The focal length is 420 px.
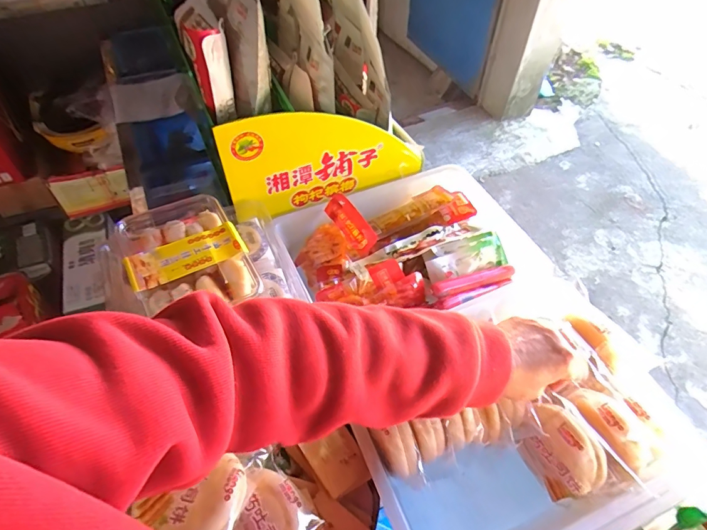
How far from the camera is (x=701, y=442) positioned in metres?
0.441

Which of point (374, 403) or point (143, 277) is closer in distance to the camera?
point (374, 403)

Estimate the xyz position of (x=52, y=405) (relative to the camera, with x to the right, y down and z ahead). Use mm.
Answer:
(-125, 58, 175)

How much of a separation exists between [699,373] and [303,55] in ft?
6.487

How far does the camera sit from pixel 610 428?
0.410 m

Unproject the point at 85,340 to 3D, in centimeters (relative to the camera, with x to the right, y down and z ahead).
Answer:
(-13.3, 3.7, 20.9)

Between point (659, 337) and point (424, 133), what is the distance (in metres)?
1.712

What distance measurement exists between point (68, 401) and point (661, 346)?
2131mm

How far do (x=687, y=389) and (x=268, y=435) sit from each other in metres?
1.959

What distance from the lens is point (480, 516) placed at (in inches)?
17.70

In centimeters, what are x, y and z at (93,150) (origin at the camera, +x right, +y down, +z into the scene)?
(-78.4, -34.7, 127.3)

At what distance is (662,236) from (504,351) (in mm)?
2444

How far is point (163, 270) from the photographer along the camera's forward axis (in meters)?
0.435

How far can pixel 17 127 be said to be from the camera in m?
1.250

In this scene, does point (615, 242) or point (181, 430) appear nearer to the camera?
point (181, 430)

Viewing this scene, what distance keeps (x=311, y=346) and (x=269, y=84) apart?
391mm

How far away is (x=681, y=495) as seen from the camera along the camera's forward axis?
40.9cm

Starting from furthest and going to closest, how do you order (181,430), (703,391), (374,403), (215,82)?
(703,391), (215,82), (374,403), (181,430)

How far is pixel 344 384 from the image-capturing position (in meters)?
0.293

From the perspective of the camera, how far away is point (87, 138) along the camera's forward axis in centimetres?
130.5

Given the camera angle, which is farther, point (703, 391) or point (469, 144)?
point (469, 144)

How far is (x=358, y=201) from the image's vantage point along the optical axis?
2.194ft

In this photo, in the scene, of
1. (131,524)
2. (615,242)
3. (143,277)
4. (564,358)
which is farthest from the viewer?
(615,242)
